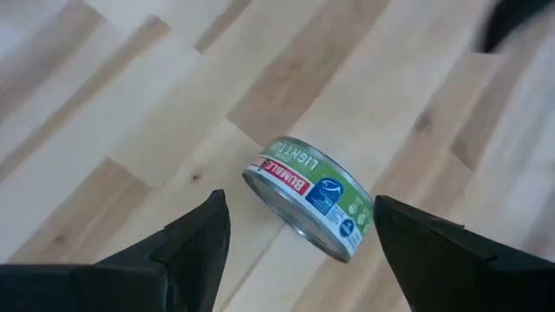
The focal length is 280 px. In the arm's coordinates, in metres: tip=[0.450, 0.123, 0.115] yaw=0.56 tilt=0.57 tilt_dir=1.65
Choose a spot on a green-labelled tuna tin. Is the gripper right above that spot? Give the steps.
Green-labelled tuna tin: pixel (296, 178)
Where the gripper would land: (281, 204)
Offset right in the picture ≈ 0.007 m
Offset up in the picture ≈ 0.013 m
Picture right, in the arm's axes = (cos(yaw), sin(yaw)) = (cos(0.56), sin(0.56)) = (0.847, 0.531)
Picture up, in the arm's axes = (-sin(yaw), cos(yaw)) = (-0.531, 0.847)
Move = offset right × picture right + offset up × picture up = 0.007 × (0.847, 0.531) + 0.013 × (-0.531, 0.847) = (-0.001, 0.015) m
New position = tip + move = (0.450, 0.123) + (-0.001, 0.015) = (0.449, 0.138) m
Length of the move = √((-0.001)² + 0.015²) = 0.015 m
Lined up (within 0.02 m)? 0.015 < 0.02, so yes
